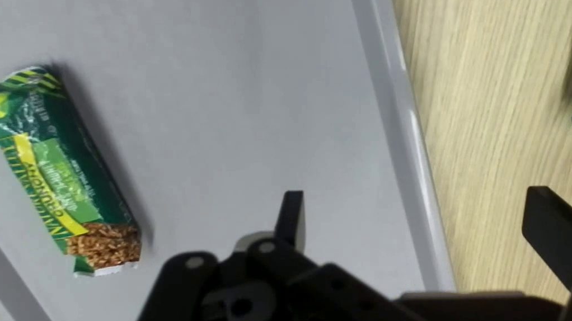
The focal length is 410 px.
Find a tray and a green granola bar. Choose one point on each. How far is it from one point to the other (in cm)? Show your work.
Tray: at (228, 102), depth ≈ 24.0 cm
Green granola bar: at (60, 174), depth ≈ 22.7 cm
Gap across the image ≈ 9.9 cm
Depth gap = 24.0 − 22.7 = 1.3 cm
Distance = √(gap across the image² + depth gap²) = √(9.9² + 1.3²) = 10.0 cm
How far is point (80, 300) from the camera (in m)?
0.29
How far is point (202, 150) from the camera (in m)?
0.25
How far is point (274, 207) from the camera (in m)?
0.27
